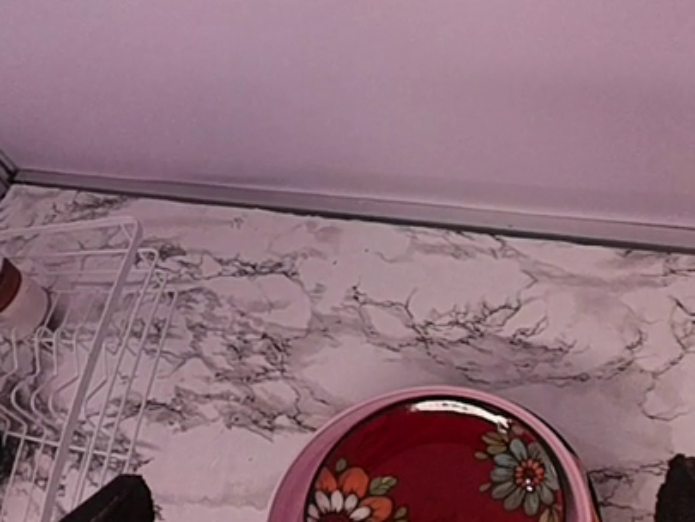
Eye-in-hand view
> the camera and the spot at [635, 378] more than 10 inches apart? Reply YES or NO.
YES.
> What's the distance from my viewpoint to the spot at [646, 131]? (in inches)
Roughly 15.5 inches.
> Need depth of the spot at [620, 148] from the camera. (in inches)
Roughly 16.4 inches.
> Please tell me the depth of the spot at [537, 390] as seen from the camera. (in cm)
Roughly 41.9 centimetres.
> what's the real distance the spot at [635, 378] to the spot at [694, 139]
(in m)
Roughly 0.183 metres.
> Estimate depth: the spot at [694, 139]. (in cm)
Roughly 37.9 centimetres.
